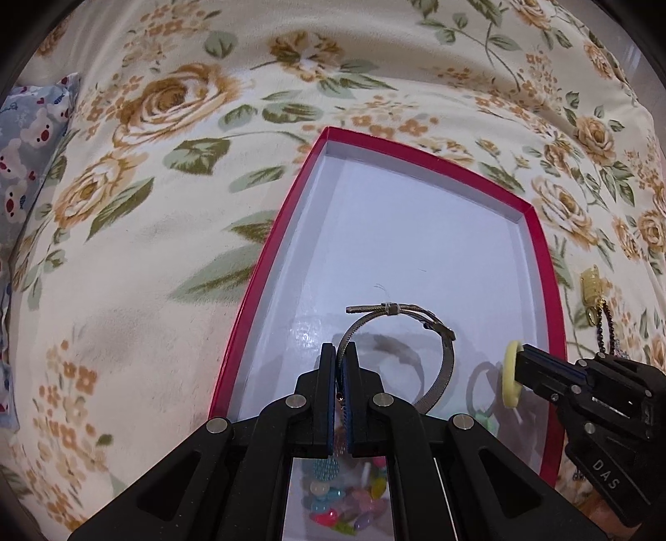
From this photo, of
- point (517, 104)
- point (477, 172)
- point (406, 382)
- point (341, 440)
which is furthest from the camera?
point (517, 104)

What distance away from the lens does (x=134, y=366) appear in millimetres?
126

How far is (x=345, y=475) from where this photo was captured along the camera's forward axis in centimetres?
10.4

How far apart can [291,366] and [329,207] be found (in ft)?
0.37

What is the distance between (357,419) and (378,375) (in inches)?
0.94

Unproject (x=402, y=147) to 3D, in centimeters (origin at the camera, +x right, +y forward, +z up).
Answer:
(5.4, 18.8, 11.5)

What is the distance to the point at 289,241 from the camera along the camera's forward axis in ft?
0.52

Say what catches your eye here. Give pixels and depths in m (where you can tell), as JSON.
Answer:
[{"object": "pale yellow hair tie", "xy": [511, 375]}, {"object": "colourful bead bracelet", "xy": [354, 504]}, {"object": "gold hair clip", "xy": [593, 285]}, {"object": "red-rimmed tray", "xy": [554, 291], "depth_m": 0.153}, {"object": "brown metal-mesh watch band", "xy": [447, 363]}]

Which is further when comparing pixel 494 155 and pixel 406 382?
pixel 494 155

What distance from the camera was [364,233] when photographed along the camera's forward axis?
0.572 ft

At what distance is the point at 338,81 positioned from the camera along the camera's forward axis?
26.4 cm

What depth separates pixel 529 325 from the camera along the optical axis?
0.537 feet

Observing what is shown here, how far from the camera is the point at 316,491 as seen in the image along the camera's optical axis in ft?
0.32

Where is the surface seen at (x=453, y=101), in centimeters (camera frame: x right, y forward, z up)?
(17.2, 28.0, 27.2)

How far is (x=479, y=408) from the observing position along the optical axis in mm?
132

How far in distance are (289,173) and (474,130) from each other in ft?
0.84

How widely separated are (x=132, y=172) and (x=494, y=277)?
1.220 ft

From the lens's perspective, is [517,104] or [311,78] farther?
[517,104]
